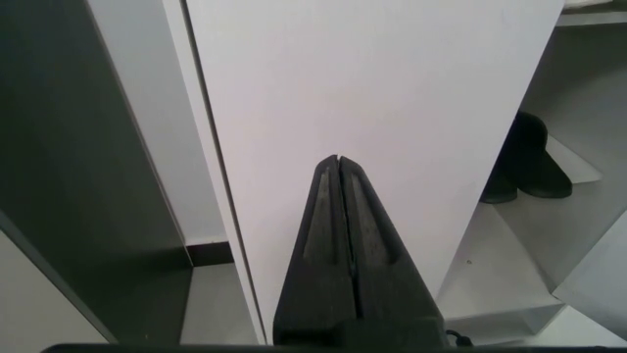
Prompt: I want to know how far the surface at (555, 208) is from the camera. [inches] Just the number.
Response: 20.7

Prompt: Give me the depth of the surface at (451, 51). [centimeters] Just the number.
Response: 22.9

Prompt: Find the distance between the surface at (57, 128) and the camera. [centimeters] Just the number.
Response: 34.4

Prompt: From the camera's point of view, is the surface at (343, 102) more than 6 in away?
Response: Yes

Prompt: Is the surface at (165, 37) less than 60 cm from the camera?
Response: Yes

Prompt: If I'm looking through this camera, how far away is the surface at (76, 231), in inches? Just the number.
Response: 14.2

